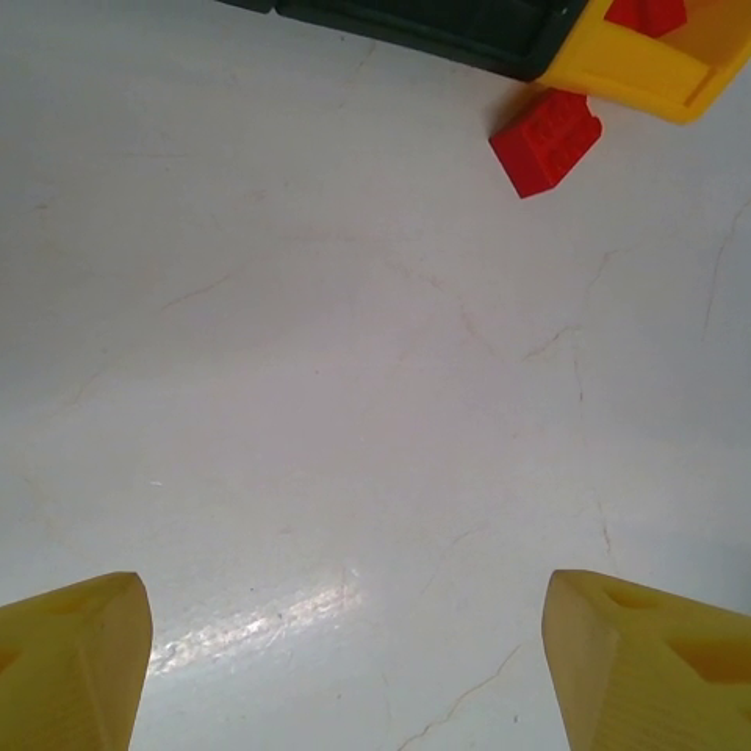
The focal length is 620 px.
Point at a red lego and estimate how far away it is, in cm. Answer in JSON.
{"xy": [548, 140], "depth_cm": 26.9}
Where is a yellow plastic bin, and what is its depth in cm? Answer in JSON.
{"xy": [670, 77], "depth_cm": 28.5}
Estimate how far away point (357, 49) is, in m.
0.239
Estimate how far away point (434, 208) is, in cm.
25.8
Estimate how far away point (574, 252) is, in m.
0.306
